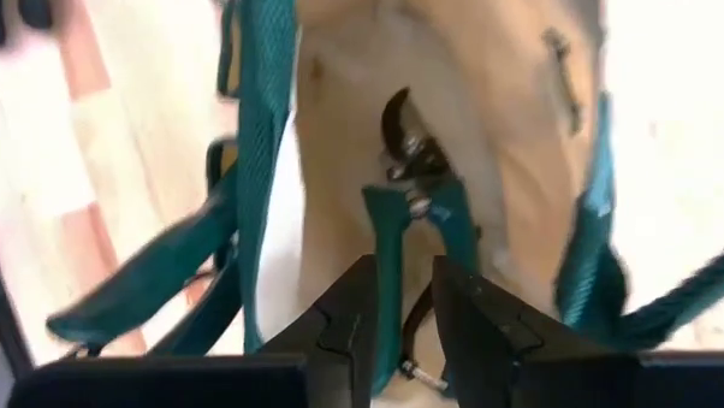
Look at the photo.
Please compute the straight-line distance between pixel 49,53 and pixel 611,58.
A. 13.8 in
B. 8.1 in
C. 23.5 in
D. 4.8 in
A.
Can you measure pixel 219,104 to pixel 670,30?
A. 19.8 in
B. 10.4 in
B.
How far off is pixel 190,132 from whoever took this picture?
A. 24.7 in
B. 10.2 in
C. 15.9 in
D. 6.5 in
B.
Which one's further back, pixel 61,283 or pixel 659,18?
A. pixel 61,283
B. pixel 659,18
A.
